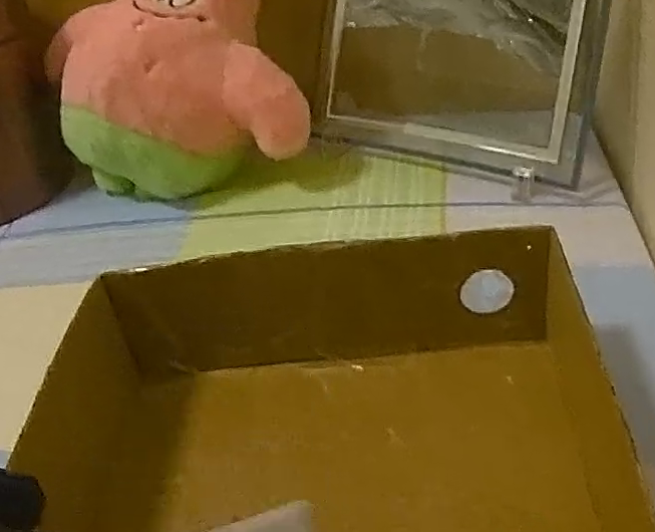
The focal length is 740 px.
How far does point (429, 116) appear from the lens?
20.50 inches

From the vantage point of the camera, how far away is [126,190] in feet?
1.853

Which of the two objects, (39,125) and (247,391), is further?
(39,125)

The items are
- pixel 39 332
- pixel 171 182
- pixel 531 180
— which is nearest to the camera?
pixel 39 332

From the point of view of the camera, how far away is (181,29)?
488mm

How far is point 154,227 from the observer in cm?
51.8

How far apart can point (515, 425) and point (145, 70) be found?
33.2 centimetres

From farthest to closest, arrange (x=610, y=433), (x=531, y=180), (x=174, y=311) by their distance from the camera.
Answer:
(x=531, y=180) → (x=174, y=311) → (x=610, y=433)

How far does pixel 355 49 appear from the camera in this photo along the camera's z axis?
0.538 meters

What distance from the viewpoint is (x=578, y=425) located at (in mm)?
288

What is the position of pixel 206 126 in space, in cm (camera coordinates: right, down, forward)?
(-8.3, -9.4, 49.7)

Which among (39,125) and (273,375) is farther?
(39,125)

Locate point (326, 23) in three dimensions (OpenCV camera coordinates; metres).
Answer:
(-0.006, -0.182, 0.548)

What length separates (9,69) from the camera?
0.535 m

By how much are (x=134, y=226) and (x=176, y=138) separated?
0.238 feet

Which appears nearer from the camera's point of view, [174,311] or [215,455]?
[215,455]

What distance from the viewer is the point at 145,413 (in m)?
0.352

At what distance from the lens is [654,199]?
413mm

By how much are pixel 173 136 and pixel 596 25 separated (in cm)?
27.8

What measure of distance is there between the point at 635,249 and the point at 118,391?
297mm

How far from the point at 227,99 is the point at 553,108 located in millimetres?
211

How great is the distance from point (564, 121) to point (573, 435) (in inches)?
9.03

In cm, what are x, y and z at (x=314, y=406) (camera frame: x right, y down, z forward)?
(-0.6, 6.3, 34.0)
